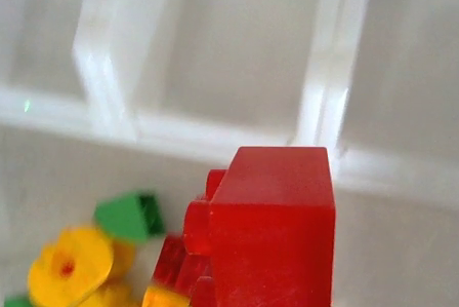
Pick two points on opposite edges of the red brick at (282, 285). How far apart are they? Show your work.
Physical span: about 1.9 cm
Edges: (213, 285), (331, 285)
Span in pixels = 331 - 213 = 118 px
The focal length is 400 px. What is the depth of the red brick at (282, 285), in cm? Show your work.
Distance = focal length * physical span / span in pixels = 400 * 1.9 / 118 = 6.4 cm
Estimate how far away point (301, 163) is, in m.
0.079
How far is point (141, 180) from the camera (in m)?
0.280
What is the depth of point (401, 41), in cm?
25.6
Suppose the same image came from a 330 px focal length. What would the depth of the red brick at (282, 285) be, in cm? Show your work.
Distance = focal length * physical span / span in pixels = 330 * 1.9 / 118 = 5.3 cm
